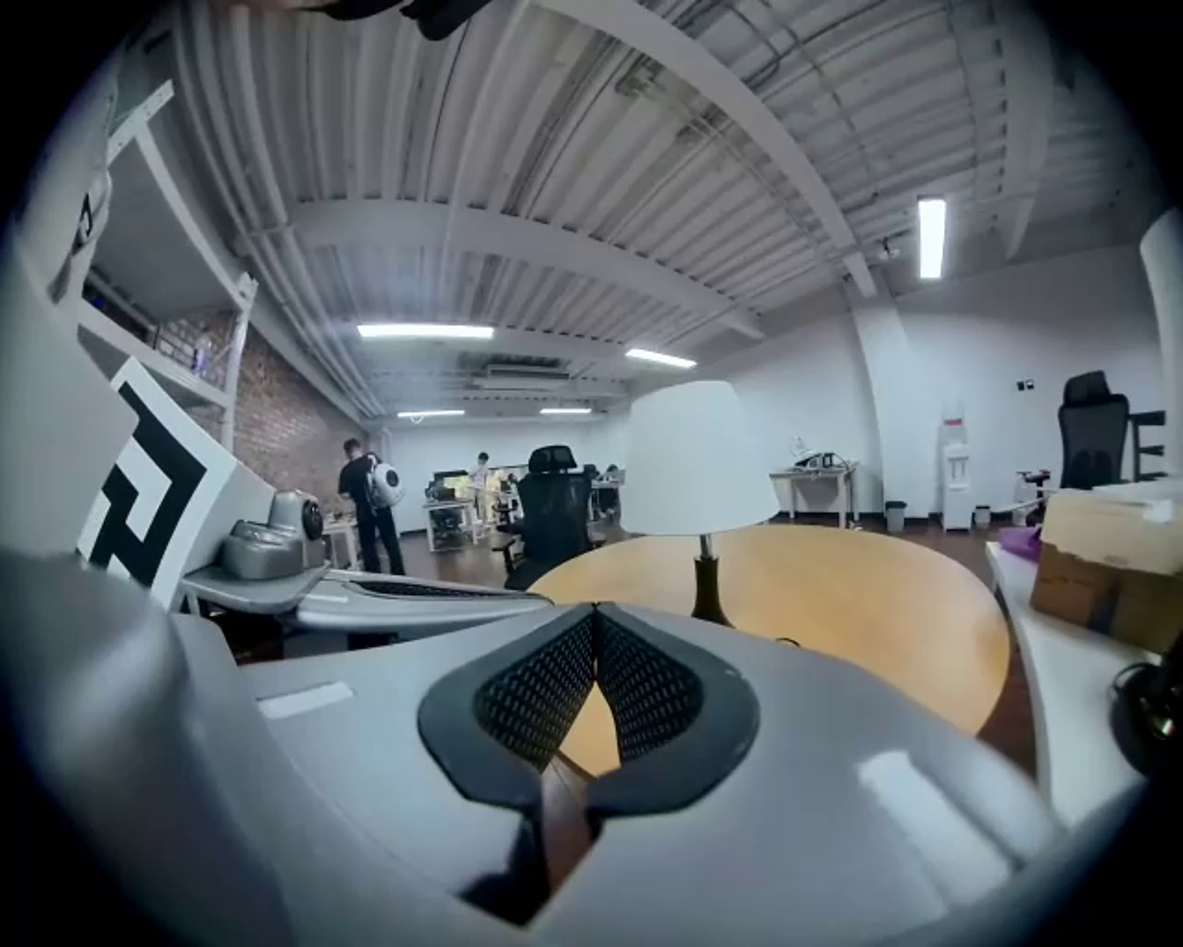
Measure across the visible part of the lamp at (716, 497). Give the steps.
Real size ≈ 17.7 cm
Endpoints: (631, 532), (769, 477)
Size in the image = √((769 − 631)² + (532 − 477)²) = 149 px
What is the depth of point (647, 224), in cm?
192.9
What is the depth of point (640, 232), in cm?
201.9
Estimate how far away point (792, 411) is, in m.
3.443
